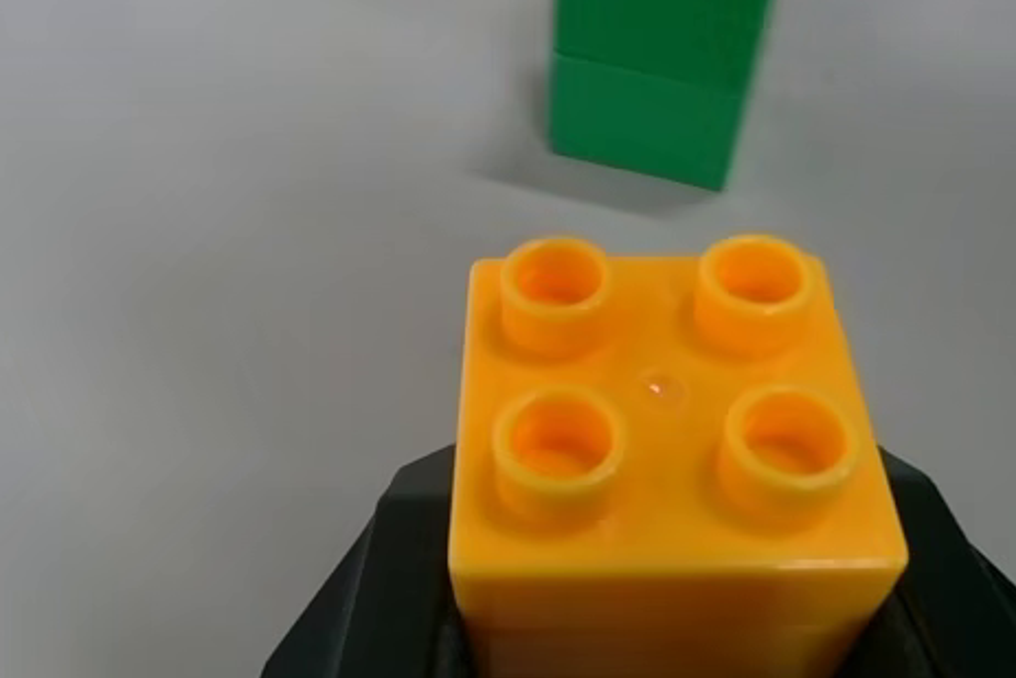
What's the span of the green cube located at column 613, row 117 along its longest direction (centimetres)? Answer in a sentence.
The length of the green cube located at column 613, row 117 is about 3.0 centimeters.
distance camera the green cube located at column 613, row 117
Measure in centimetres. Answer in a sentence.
Along the camera's viewing axis, the green cube located at column 613, row 117 is 13.8 centimeters out.
